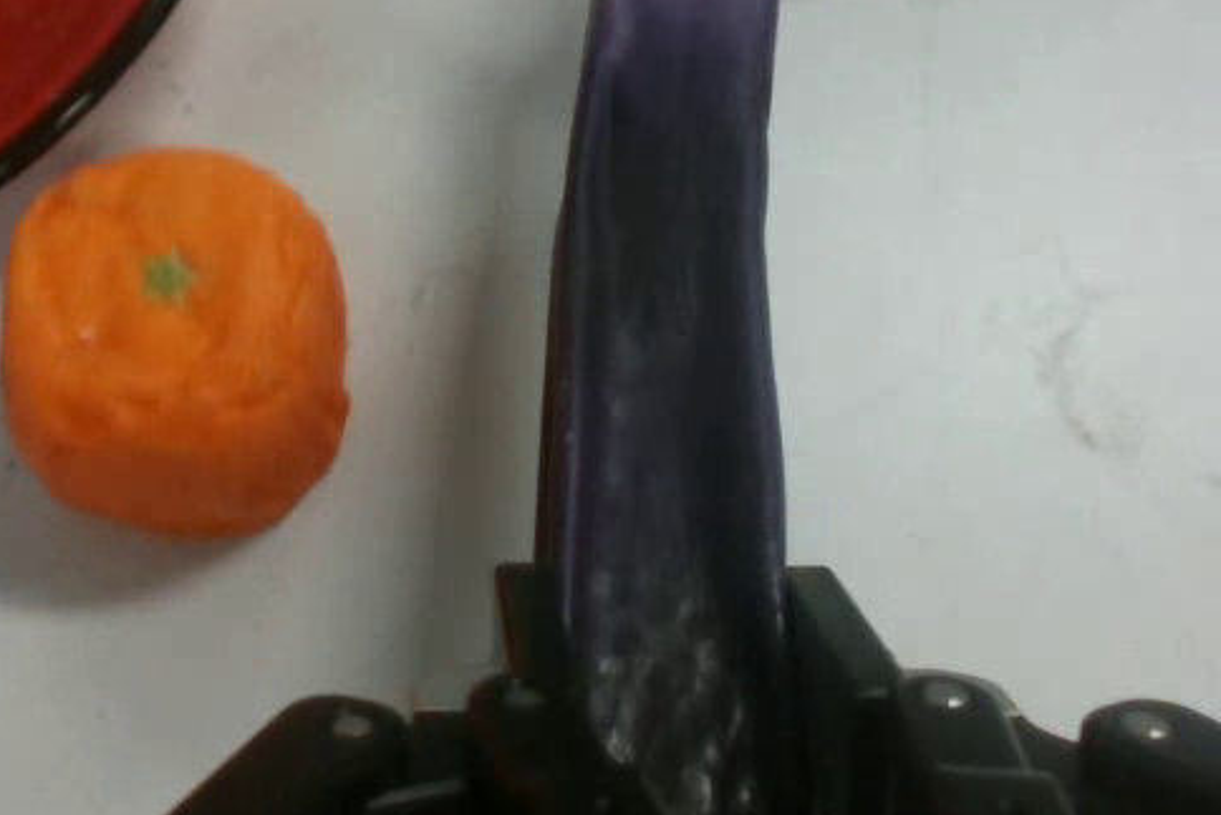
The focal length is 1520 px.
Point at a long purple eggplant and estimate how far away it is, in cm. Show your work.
Location: (662, 452)
Edge pixels: (552, 334), (769, 325)
Size in the image = √((769 - 552)² + (334 - 325)²) = 217 px
True size ≈ 2.7 cm
Depth = focal length · true size / size in the image = 1520 · 2.7 / 217 = 18.9 cm
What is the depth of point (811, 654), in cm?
16.3
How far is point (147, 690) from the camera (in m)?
0.260
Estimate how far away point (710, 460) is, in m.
0.182
